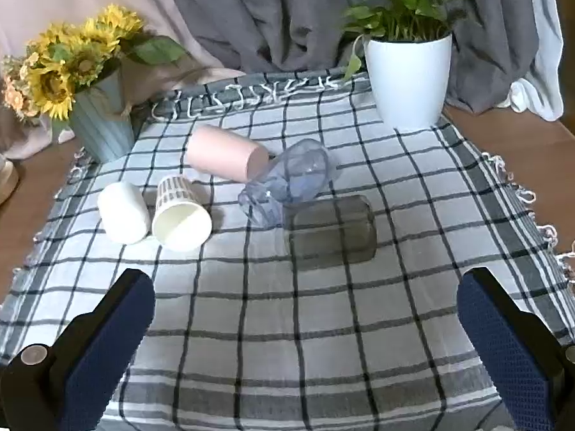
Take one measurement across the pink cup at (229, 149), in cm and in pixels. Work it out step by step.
Physical span ≈ 6.5 cm
Opposite edges: (221, 178), (234, 133)
Span in the image = √((234 − 221)² + (178 − 133)²) = 47 px
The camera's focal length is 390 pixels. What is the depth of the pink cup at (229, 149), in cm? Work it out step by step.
Depth = focal length × physical span ÷ span in the image = 390 × 6.5 ÷ 47 = 53.9 cm
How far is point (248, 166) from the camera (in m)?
0.532
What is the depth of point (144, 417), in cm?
29.0
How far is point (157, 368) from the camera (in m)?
0.334
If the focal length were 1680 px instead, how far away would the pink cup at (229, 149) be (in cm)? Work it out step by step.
Depth = focal length × physical span ÷ span in the image = 1680 × 6.5 ÷ 47 = 232.3 cm
